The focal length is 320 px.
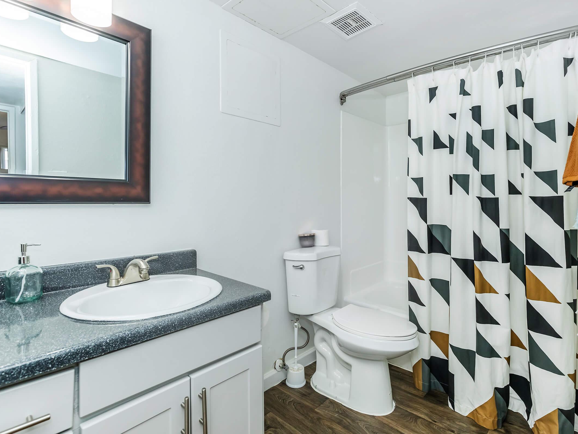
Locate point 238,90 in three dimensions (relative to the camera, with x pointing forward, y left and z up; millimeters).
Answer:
(1757, 277, 703)

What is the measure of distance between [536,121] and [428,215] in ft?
2.25

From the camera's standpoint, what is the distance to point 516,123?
1.60 m

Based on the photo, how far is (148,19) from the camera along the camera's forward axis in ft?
4.59

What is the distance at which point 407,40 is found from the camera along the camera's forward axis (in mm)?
2011

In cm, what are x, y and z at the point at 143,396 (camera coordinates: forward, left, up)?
(86, 39, -49)

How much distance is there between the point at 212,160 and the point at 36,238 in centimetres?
81

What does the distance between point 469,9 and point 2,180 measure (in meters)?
2.23

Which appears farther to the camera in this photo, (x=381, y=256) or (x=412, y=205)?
(x=381, y=256)

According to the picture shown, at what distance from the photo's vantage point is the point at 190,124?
1.56 meters

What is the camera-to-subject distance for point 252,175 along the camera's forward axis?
185cm

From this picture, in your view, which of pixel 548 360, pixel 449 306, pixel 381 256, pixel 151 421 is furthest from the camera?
pixel 381 256

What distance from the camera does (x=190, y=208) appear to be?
5.13ft

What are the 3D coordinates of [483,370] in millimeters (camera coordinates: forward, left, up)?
(1640, -1015, -797)

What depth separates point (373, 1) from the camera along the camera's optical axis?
161 cm

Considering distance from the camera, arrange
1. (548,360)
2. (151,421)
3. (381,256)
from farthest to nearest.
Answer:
(381,256), (548,360), (151,421)

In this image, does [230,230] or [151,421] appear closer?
[151,421]

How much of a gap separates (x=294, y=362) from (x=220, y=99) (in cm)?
171

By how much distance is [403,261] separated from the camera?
118 inches

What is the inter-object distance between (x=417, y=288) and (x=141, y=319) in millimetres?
1613

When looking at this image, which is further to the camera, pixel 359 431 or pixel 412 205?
pixel 412 205

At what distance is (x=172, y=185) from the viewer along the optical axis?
1.50 meters

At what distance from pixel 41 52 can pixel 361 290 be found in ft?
8.18
